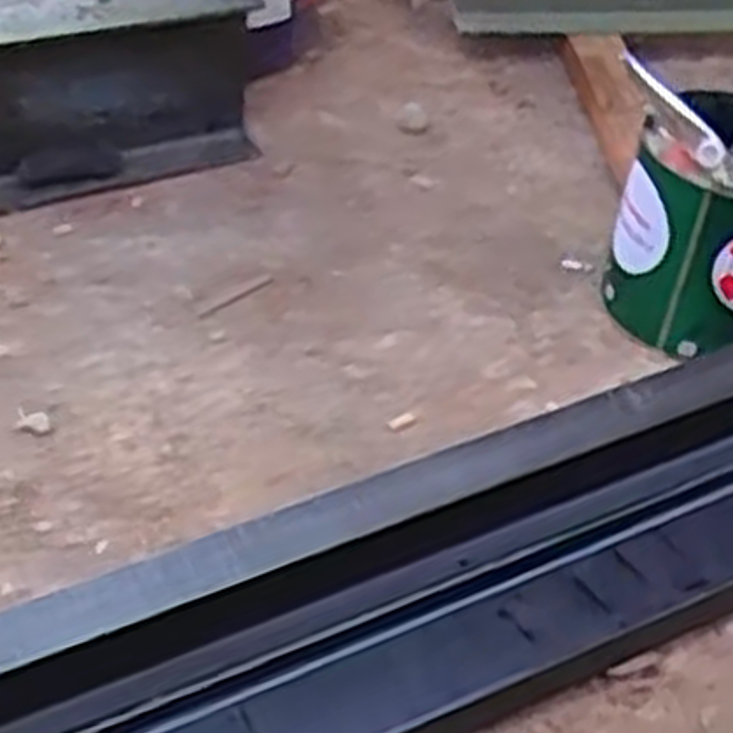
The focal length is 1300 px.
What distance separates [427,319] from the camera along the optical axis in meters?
1.326

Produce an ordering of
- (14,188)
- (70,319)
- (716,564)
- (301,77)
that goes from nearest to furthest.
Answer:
(716,564)
(70,319)
(14,188)
(301,77)

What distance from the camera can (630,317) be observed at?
1.332 metres

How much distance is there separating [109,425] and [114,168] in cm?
38.5

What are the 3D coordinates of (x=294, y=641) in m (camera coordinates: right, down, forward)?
(-0.056, 0.213, 1.016)

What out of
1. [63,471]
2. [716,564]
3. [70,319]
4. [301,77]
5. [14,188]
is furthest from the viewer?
[301,77]

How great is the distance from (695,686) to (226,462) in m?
0.444

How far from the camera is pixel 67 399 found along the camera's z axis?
3.972 feet

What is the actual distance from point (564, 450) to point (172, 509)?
13.60 inches

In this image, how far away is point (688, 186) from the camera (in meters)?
1.207

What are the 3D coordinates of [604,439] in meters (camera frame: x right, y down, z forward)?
(0.190, 0.059, 1.042)

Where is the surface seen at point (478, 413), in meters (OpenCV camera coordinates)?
(0.106, 0.045, 1.231)

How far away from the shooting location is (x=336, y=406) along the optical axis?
1232 mm

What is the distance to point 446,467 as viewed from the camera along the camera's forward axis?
1.010m

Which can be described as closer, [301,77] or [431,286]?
[431,286]

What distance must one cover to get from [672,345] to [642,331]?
3.4 cm

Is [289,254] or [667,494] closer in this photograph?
[667,494]

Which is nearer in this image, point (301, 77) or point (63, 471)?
point (63, 471)

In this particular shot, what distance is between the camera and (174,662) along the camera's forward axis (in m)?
0.986

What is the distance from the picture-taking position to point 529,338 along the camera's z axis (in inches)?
51.58

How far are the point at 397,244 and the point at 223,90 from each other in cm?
30.0

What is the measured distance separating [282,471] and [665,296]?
1.348 ft

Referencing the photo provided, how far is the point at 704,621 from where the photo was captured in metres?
1.027
